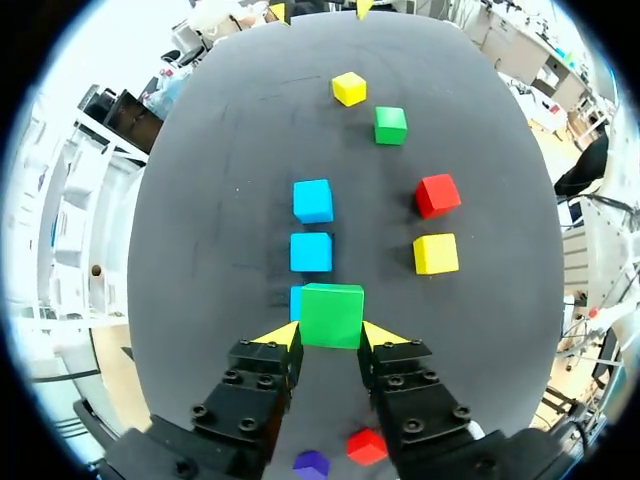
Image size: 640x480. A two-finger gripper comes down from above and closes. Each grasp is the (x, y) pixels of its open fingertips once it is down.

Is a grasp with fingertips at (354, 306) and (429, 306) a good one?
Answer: No

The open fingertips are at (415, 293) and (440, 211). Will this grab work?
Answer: No

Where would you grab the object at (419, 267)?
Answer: [[399, 255], [459, 251]]

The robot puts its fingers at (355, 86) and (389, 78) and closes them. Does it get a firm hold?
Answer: No

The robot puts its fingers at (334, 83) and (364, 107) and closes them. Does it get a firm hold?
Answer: Yes

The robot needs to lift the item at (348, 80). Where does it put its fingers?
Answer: [[324, 104], [367, 81]]

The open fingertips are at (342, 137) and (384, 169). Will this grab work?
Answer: No

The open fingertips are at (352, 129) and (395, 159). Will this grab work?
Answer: No

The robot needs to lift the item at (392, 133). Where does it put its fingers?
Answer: [[365, 130], [410, 132]]

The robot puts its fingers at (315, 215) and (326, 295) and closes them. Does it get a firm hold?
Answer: No

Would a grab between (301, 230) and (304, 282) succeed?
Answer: Yes

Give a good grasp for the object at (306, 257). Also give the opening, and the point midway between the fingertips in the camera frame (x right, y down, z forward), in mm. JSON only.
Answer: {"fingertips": [[286, 255], [342, 254]], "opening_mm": 52, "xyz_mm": [-14, 10, 190]}

